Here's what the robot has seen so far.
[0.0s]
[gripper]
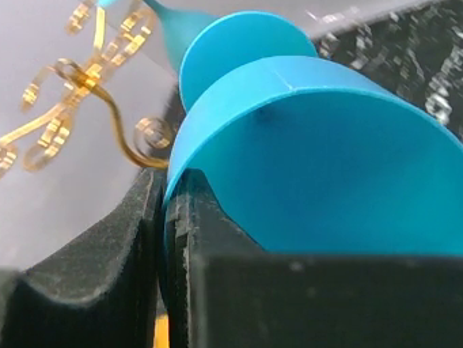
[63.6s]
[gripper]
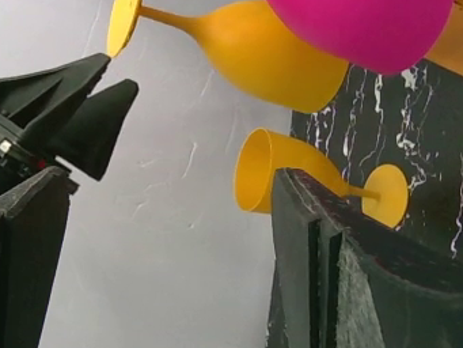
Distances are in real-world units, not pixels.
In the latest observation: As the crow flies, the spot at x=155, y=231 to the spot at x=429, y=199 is 15.1 inches.
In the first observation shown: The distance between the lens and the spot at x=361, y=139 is 6.6 inches.
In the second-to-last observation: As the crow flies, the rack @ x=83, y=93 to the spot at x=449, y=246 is 15.3 inches.
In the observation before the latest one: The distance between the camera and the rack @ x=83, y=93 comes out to 18.5 inches.
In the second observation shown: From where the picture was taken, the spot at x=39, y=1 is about 28.3 inches away.
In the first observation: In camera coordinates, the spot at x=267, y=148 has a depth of 7.3 inches.
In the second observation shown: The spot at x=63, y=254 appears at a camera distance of 28.2 inches.
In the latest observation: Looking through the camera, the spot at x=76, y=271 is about 28.5 inches away.
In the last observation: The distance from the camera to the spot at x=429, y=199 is 21.4 inches.
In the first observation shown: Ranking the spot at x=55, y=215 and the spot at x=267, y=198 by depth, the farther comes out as the spot at x=55, y=215.
